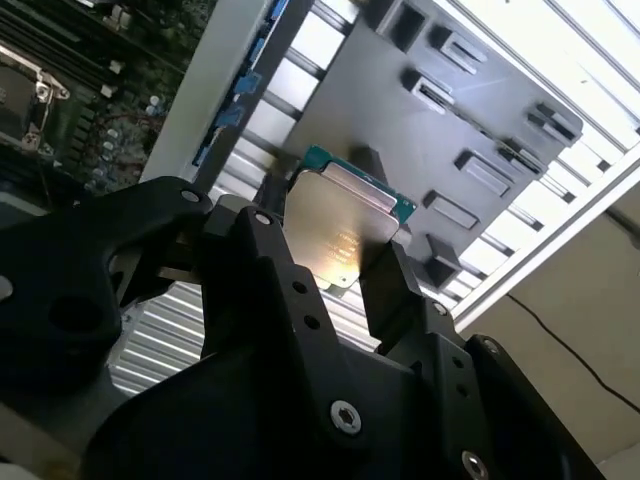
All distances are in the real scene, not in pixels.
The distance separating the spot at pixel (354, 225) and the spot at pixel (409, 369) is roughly 6.1 cm.
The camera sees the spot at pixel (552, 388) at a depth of 187.9 cm.
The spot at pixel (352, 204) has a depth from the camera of 13.7 cm.
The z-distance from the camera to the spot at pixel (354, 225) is 14.2 cm.
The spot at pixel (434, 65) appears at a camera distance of 31.7 cm.
